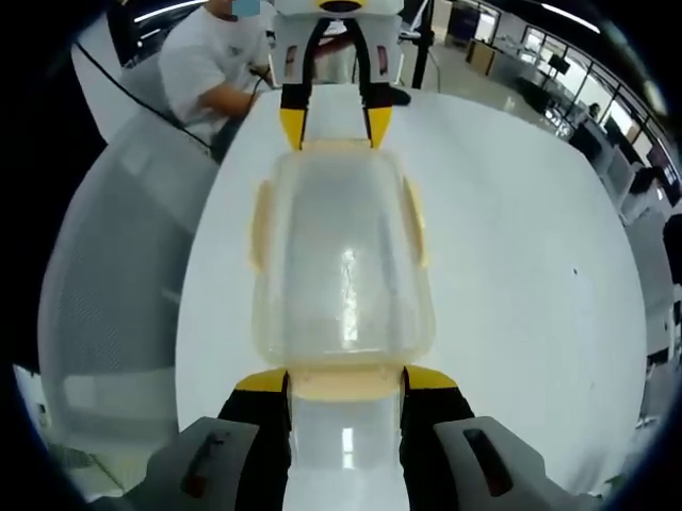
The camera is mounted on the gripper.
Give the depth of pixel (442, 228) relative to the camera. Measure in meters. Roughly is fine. ~0.26 m
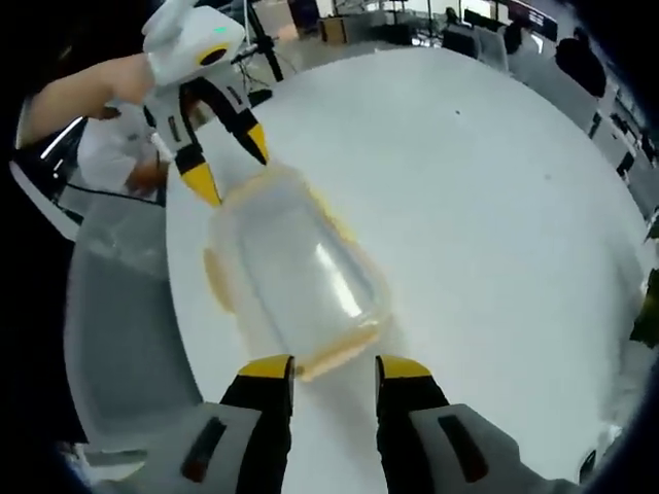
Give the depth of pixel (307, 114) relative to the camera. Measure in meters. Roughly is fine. ~0.37 m
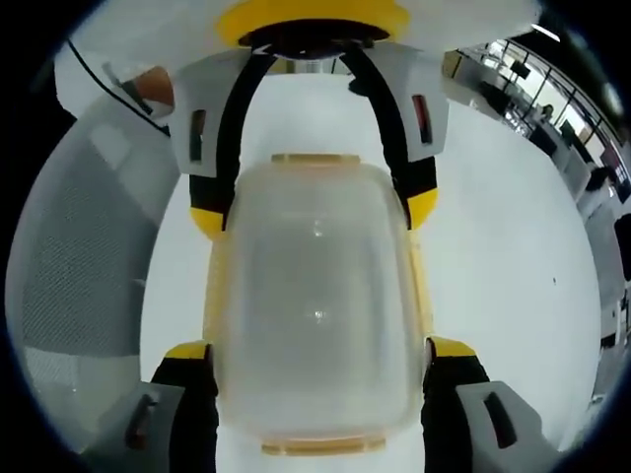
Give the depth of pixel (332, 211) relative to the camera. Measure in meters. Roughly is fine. ~0.17 m
